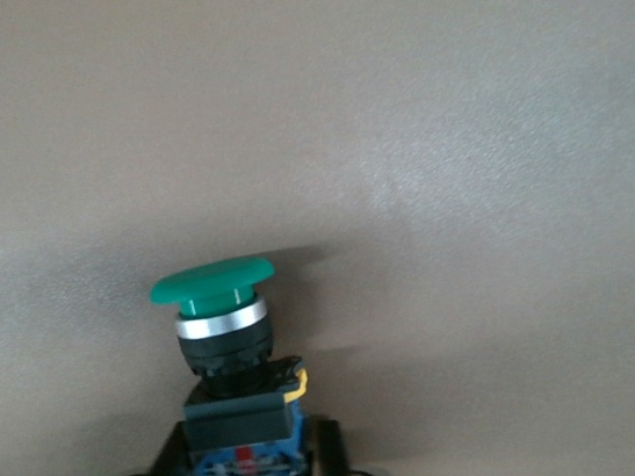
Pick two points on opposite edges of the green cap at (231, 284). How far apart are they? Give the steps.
True span: about 3.6 cm
Edges: (156, 303), (272, 274)
Apparent span = sqrt((272 - 156)^2 + (303 - 274)^2) = 120 px
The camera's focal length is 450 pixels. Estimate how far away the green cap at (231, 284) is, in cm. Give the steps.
Distance = focal length * true span / apparent span = 450 * 3.6 / 120 = 13.5 cm
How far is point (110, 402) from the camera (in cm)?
17.0
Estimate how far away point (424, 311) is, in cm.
15.3
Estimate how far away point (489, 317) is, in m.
0.151
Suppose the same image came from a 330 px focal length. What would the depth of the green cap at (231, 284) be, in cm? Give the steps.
Distance = focal length * true span / apparent span = 330 * 3.6 / 120 = 9.9 cm
